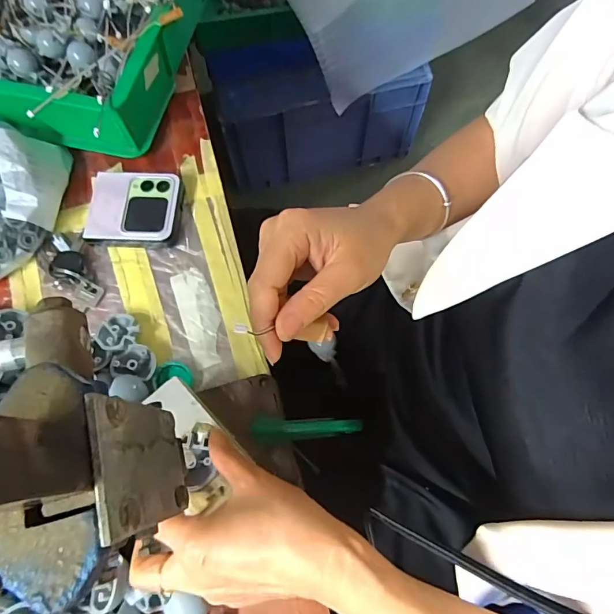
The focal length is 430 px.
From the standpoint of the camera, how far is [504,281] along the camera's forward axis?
0.27m

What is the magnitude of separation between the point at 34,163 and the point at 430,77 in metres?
0.98

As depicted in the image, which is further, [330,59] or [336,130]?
[336,130]

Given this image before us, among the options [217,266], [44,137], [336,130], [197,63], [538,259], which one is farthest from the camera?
[197,63]

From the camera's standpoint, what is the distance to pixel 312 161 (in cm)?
125.6

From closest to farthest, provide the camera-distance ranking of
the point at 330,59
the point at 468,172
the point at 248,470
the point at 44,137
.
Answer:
the point at 248,470 < the point at 468,172 < the point at 44,137 < the point at 330,59

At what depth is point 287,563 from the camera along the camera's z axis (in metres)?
0.24

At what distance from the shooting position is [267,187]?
130.6 centimetres

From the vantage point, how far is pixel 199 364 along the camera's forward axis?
39.8cm

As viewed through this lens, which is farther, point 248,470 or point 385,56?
point 385,56

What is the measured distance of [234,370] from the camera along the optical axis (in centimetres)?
39.6

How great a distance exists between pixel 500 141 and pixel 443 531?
1.146 ft

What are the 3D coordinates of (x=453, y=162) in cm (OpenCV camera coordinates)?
(12.8, -12.6, 37.4)

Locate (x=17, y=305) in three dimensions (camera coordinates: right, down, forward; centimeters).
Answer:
(-28.7, -0.1, 42.7)

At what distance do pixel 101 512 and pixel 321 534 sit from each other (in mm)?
145

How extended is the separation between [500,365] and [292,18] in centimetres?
98.2

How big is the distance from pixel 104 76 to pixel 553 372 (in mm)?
472

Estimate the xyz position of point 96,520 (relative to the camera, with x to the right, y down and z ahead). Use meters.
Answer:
(-0.070, 0.071, 0.143)

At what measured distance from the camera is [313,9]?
93.3 centimetres

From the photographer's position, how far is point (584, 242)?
0.22m

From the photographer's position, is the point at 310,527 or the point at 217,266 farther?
the point at 217,266

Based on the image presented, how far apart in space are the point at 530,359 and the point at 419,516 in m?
0.24

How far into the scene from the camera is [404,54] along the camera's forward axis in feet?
3.36
